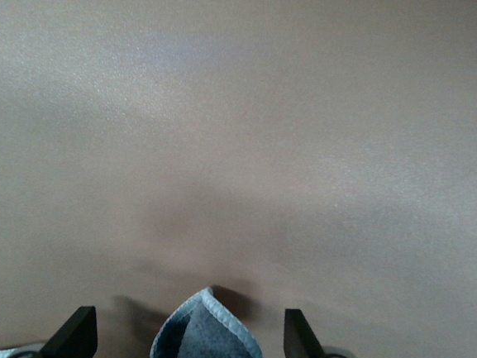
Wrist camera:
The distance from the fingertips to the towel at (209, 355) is 32 mm.
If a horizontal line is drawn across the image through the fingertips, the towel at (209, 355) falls below it.
